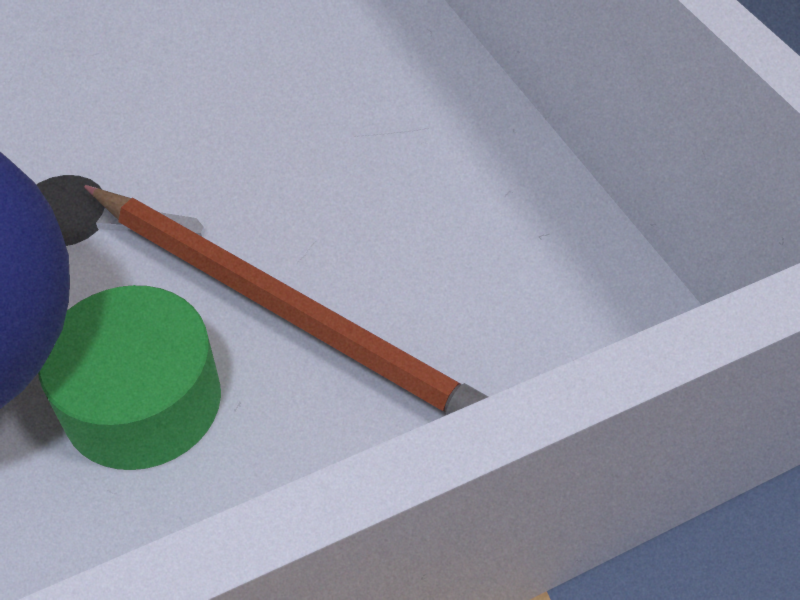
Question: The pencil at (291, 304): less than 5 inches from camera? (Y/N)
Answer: N

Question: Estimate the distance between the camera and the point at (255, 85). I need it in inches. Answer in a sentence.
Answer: The point at (255, 85) appears at a camera distance of 12.6 inches.

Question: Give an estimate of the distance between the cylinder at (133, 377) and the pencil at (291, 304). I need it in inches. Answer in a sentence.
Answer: The straight-line distance between the cylinder at (133, 377) and the pencil at (291, 304) is 1.8 inches.

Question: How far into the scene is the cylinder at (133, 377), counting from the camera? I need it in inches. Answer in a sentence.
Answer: The estimated depth of the cylinder at (133, 377) from the camera is 8.9 inches.

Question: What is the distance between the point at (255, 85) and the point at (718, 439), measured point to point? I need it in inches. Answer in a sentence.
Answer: The distance of the point at (255, 85) from the point at (718, 439) is about 7.5 inches.

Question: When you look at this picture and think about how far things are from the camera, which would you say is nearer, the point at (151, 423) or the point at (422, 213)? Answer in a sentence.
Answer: Comparing the point at (151, 423) and the point at (422, 213), the smaller distance from the camera belongs to the point at (151, 423).

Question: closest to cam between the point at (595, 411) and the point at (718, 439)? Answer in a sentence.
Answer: Of the point at (595, 411) and the point at (718, 439), nearest the camera position is the point at (595, 411).

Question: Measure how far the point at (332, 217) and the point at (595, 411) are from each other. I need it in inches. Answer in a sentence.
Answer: The vector from the point at (332, 217) to the point at (595, 411) has a length of 5.5 inches.

